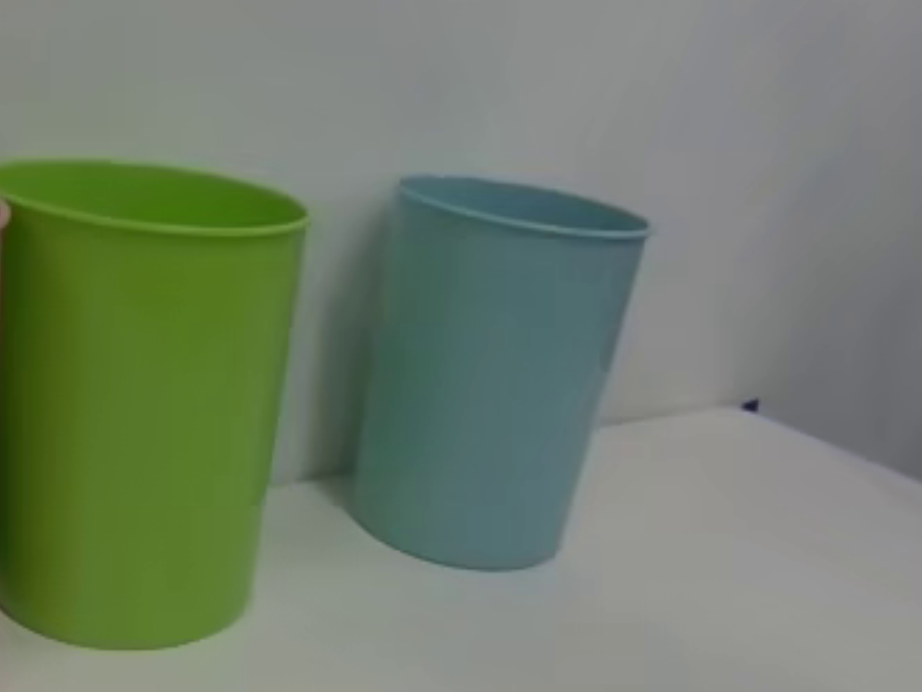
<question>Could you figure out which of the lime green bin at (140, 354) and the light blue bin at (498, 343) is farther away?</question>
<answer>light blue bin</answer>
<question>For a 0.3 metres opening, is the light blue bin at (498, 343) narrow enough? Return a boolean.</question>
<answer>true</answer>
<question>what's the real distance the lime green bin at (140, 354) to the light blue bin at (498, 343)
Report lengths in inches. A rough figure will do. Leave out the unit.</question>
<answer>9</answer>
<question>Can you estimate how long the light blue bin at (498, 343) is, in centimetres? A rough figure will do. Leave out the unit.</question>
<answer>26</answer>
